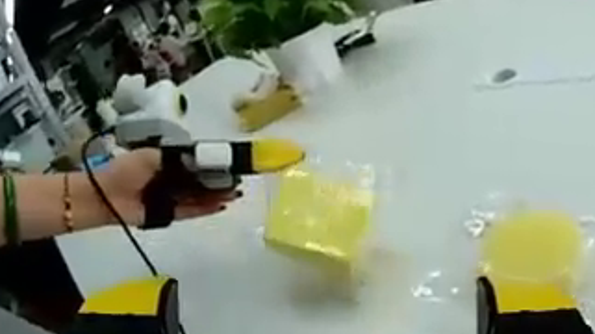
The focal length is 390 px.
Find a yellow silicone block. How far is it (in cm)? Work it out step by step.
Pixel: (317, 218)
Edges: (271, 202), (368, 232)
Apparent span = √((368 − 271)² + (232 − 202)²) = 102 px
True span ≈ 9.3 cm
Depth = focal length × true span / apparent span = 390 × 9.3 / 102 = 35.6 cm
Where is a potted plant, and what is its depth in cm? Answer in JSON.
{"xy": [277, 6], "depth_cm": 72.1}
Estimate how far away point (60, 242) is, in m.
0.73
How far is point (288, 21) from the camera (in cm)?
79.5
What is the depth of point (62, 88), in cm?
483.1
